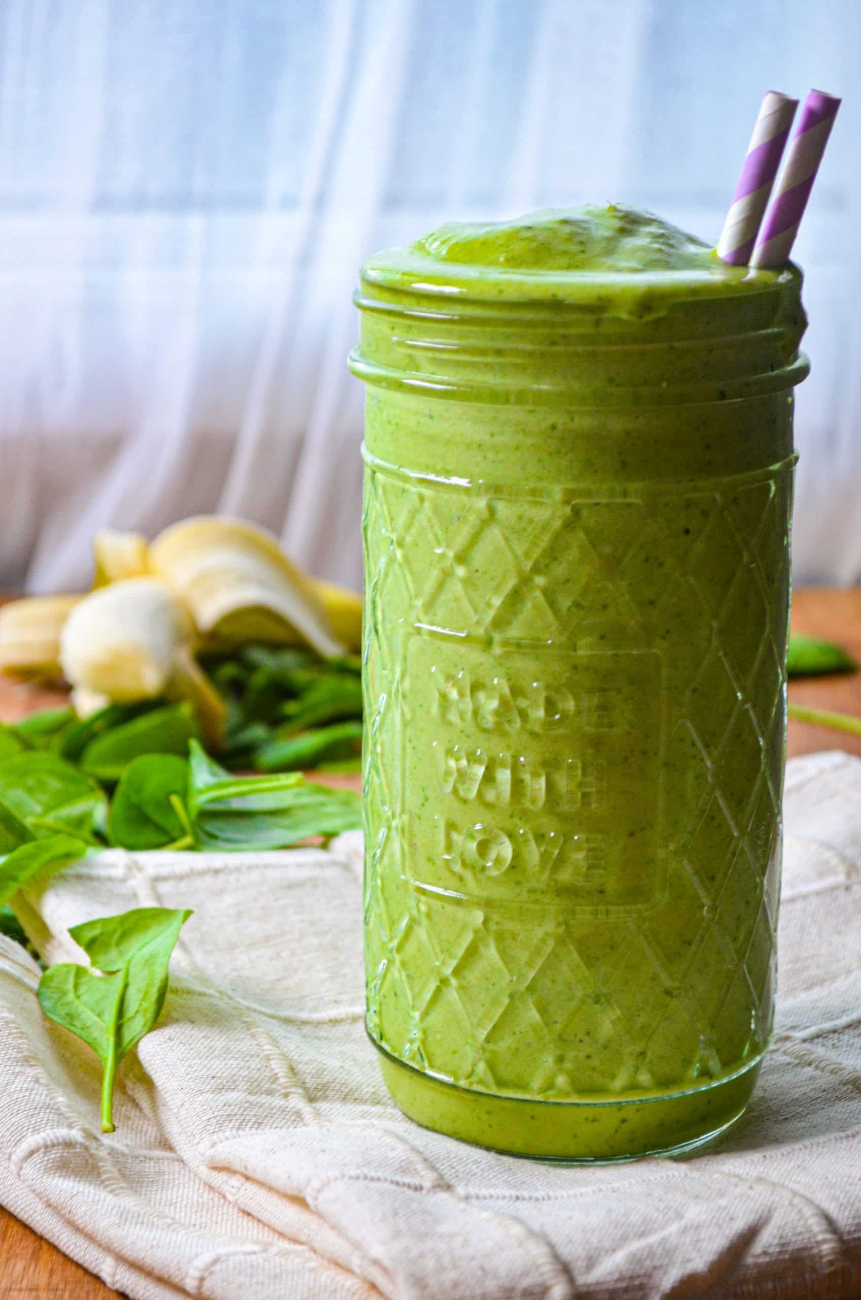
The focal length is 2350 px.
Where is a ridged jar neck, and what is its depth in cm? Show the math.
Location: (576, 332)
Edges: (362, 328), (799, 339)
Size in the image = sqrt((799 - 362)^2 + (339 - 328)^2) = 437 px
Real size: about 7.1 cm
Distance from the camera = focal length * real size / size in the image = 2350 * 7.1 / 437 = 38.2 cm
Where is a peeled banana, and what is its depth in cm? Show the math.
Location: (241, 584)
Edges: (160, 534), (342, 646)
Size in the image = sqrt((342 - 160)^2 + (646 - 534)^2) = 214 px
Real size: about 6.2 cm
Distance from the camera = focal length * real size / size in the image = 2350 * 6.2 / 214 = 68.1 cm
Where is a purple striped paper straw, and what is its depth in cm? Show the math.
Location: (796, 180)
Edges: (766, 265), (826, 95)
Size in the image = sqrt((826 - 766)^2 + (265 - 95)^2) = 180 px
Real size: about 3.0 cm
Distance from the camera = focal length * real size / size in the image = 2350 * 3.0 / 180 = 39.2 cm
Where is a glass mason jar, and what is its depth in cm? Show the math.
Location: (572, 692)
Edges: (572, 1154), (579, 276)
Size in the image = sqrt((579 - 572)^2 + (1154 - 276)^2) = 878 px
Real size: about 15.0 cm
Distance from the camera = focal length * real size / size in the image = 2350 * 15.0 / 878 = 40.1 cm
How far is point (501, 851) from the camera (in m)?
0.407
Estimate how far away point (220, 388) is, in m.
0.818
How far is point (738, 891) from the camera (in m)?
0.417
